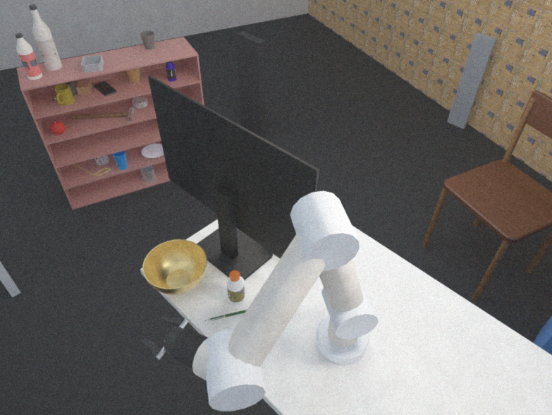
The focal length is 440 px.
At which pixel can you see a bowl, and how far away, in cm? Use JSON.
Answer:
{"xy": [175, 266], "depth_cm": 139.8}

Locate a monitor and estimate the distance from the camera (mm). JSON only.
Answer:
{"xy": [236, 177], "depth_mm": 1194}

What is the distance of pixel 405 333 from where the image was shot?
1244mm

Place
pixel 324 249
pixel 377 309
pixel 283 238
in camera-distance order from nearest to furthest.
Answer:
pixel 324 249 → pixel 283 238 → pixel 377 309

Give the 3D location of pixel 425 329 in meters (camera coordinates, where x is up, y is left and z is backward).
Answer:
(-0.345, -0.423, -1.254)

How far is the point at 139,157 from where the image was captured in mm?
2730

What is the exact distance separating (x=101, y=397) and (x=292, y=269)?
140.6 cm

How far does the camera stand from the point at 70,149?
252.3cm

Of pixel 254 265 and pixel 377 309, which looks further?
pixel 254 265

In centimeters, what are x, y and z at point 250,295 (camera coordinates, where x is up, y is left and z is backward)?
(-26.4, 7.6, -133.1)

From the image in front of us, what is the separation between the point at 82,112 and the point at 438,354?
2236mm

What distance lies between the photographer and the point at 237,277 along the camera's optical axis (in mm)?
1238

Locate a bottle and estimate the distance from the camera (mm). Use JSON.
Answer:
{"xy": [235, 288], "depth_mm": 1249}

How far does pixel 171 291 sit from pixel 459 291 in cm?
157.3

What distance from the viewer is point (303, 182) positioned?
100.3 cm

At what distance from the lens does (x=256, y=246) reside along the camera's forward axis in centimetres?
145.8

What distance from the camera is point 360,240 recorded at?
58.89 inches

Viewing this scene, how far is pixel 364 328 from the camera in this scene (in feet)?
3.56

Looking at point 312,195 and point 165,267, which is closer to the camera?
point 312,195

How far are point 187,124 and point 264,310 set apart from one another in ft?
2.00
